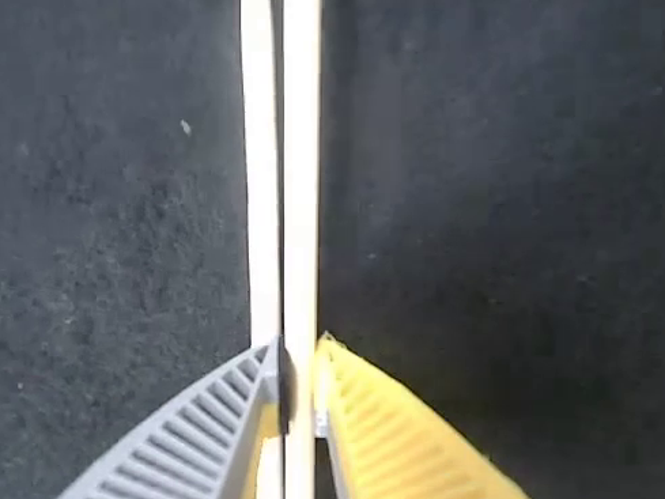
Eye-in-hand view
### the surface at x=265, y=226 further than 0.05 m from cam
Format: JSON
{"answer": true}

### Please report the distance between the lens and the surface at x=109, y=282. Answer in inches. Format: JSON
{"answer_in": 4.9}

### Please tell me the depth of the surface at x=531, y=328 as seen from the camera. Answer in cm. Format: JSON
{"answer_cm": 11.6}

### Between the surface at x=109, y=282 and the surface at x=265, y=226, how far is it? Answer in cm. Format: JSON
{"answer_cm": 3.4}

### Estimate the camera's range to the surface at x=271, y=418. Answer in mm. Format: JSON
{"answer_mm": 117}

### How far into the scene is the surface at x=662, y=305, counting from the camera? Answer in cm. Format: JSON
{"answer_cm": 11.4}

